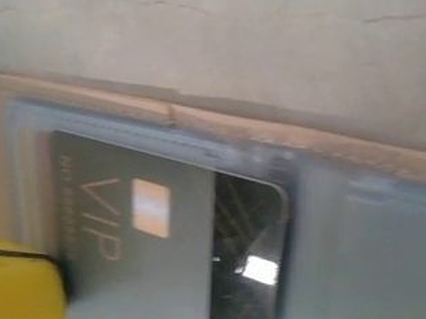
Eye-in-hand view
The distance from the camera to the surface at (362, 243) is 9.2 cm.
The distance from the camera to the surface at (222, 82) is 10.0 cm.
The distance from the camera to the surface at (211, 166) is 10.0 cm.
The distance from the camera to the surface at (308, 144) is 9.5 cm.
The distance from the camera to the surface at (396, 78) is 8.4 cm.
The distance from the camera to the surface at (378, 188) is 9.0 cm.
